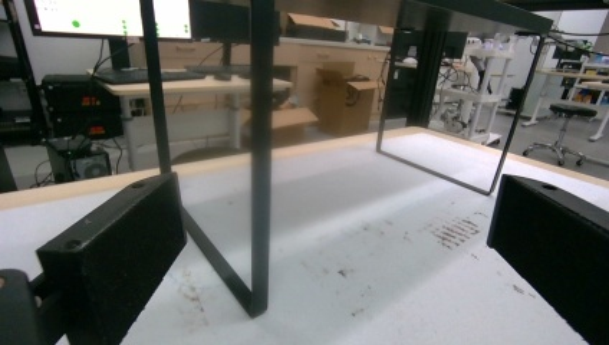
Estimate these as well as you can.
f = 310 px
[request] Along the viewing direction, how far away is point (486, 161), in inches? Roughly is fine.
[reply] 22 in
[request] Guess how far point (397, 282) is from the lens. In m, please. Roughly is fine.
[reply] 0.25 m
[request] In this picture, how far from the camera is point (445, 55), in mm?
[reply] 2215 mm
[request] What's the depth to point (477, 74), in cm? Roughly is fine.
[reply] 272 cm
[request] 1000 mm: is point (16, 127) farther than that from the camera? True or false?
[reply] True
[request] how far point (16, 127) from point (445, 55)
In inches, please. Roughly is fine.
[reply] 119 in
